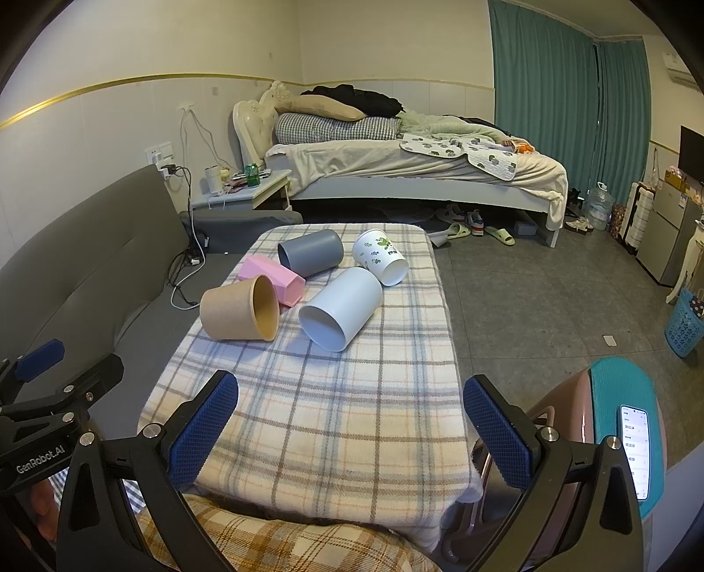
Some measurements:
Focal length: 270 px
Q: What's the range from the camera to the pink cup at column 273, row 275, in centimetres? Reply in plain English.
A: The z-distance from the camera to the pink cup at column 273, row 275 is 39.0cm.
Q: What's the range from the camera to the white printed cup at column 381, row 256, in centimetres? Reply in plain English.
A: The z-distance from the camera to the white printed cup at column 381, row 256 is 41.5cm.
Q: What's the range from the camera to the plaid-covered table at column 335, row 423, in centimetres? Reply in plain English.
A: The z-distance from the camera to the plaid-covered table at column 335, row 423 is 25.9cm.
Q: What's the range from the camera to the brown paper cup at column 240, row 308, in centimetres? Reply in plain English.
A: The z-distance from the camera to the brown paper cup at column 240, row 308 is 30.9cm.
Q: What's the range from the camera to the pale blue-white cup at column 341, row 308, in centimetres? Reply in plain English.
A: The z-distance from the camera to the pale blue-white cup at column 341, row 308 is 30.7cm.
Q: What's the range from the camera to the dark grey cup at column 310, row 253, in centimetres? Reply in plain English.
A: The z-distance from the camera to the dark grey cup at column 310, row 253 is 44.0cm.
